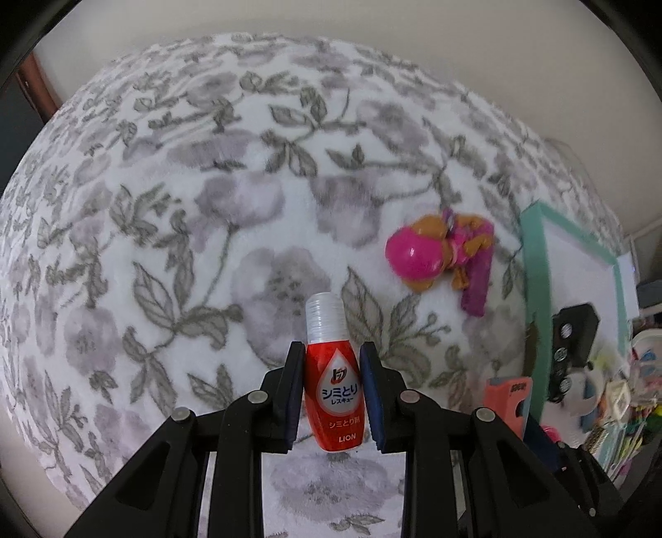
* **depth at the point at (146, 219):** 0.153 meters
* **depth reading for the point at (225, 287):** 0.149 meters
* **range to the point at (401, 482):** 0.128 meters
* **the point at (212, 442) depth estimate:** 0.064 meters
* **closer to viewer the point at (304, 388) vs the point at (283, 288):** the point at (304, 388)
